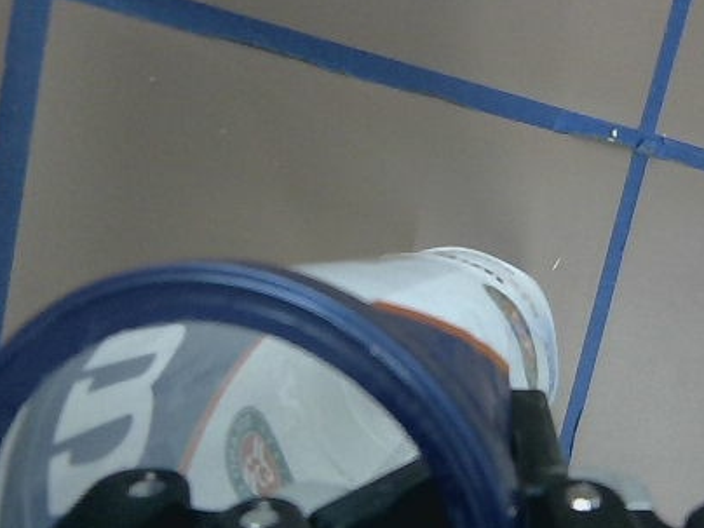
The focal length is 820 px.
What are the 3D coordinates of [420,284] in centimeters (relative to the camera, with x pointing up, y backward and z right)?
(-0.5, -20.9, 1.8)

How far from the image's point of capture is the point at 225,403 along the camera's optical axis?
0.206 meters

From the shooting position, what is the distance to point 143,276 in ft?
0.485

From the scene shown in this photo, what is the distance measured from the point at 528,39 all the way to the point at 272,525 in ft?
0.809

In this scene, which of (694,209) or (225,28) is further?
(694,209)

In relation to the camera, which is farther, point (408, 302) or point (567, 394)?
point (567, 394)

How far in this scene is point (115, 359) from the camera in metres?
0.178

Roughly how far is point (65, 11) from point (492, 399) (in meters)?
0.173

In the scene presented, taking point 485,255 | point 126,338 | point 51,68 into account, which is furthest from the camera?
point 485,255

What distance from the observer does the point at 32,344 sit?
155 mm

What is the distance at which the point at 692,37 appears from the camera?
1.125ft

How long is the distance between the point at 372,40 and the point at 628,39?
0.118 metres

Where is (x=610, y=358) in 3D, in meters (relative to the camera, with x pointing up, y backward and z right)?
(-0.044, -0.368, 0.120)

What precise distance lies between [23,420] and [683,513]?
361 millimetres

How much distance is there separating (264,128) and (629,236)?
0.176m

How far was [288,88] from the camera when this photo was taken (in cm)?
27.7

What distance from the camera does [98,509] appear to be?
11.3 cm

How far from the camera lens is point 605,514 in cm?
10.8

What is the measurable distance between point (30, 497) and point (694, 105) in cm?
30.7

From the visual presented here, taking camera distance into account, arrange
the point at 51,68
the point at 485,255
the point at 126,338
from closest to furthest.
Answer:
the point at 126,338 → the point at 51,68 → the point at 485,255

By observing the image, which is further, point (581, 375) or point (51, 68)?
point (581, 375)

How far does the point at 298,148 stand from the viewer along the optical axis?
28.3cm

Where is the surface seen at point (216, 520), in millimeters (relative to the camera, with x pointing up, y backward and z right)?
(-34, -113, -18)
